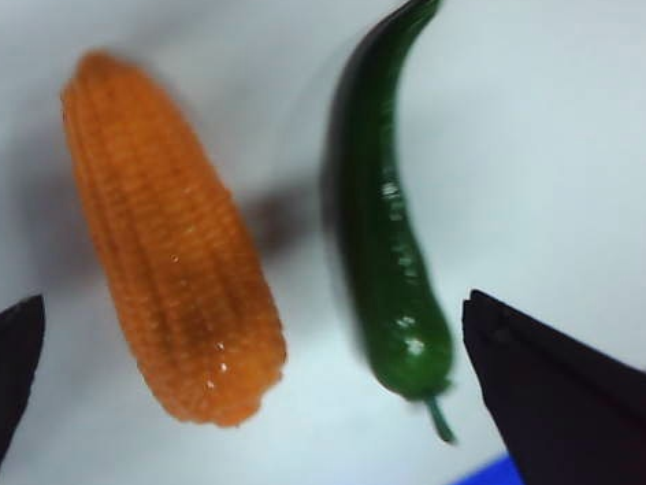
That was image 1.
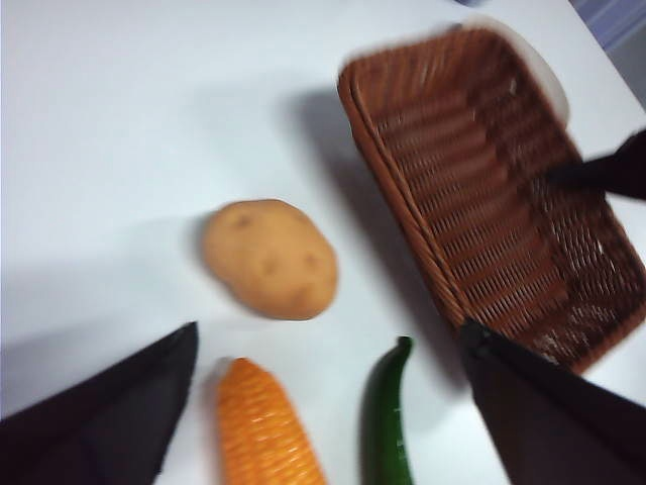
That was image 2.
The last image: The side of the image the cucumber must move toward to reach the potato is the left.
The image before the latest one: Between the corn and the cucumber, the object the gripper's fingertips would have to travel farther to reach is the cucumber.
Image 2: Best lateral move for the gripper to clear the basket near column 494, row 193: left.
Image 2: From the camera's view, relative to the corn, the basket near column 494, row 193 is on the right.
